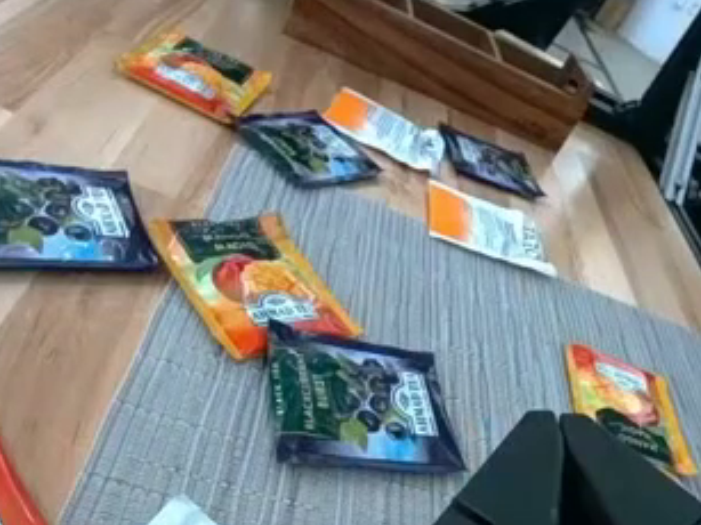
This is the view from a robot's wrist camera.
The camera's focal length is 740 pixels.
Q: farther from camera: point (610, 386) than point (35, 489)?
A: Yes
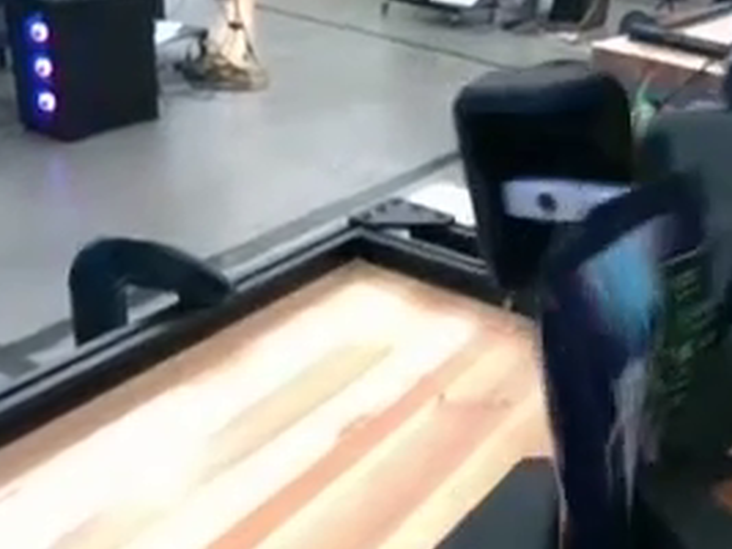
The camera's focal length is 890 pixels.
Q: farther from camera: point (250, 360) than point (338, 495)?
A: Yes
